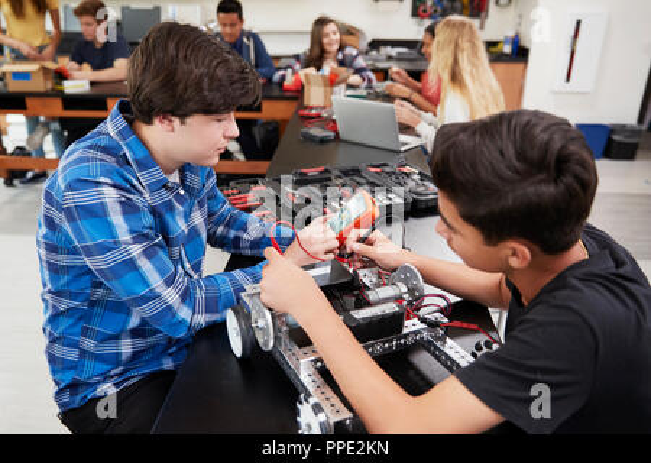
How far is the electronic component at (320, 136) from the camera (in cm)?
218.7
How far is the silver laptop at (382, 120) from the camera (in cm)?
206.6
